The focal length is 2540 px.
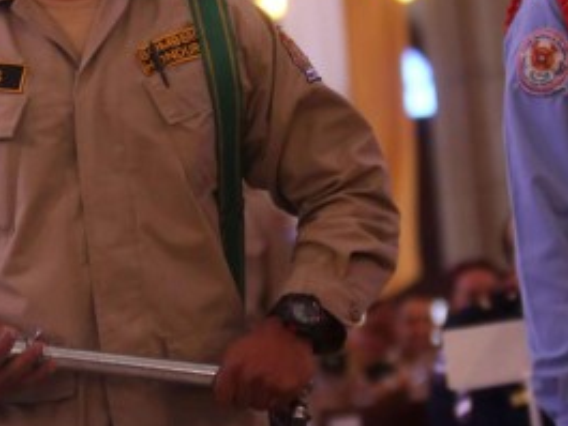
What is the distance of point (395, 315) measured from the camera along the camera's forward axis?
12.2 metres

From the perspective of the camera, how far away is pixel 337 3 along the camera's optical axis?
47.5 feet

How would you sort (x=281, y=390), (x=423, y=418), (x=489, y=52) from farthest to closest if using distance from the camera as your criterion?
(x=489, y=52)
(x=423, y=418)
(x=281, y=390)

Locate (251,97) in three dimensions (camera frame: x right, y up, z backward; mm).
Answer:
(-46, 165, -3629)

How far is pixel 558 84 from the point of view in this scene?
12.3ft

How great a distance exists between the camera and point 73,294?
11.2 ft

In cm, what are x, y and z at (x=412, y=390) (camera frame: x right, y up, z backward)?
(53, -73, -1053)

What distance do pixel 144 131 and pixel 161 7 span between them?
0.22 metres

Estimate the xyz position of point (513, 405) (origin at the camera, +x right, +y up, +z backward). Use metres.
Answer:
(0.64, -0.54, -7.14)

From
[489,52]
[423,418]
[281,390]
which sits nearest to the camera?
[281,390]

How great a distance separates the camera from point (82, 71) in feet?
11.5

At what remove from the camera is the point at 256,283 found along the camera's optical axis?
26.6 ft

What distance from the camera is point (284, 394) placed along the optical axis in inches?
132

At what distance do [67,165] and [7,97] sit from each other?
13 cm

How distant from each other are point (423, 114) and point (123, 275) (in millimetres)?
22258

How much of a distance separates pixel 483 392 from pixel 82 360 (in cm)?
399

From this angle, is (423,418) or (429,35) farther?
(429,35)

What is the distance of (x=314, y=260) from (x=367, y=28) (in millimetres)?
10948

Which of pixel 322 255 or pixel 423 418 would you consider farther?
pixel 423 418

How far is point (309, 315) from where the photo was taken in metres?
3.40

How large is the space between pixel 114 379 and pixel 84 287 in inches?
5.2

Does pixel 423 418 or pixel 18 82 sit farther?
pixel 423 418

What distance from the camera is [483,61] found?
649 inches
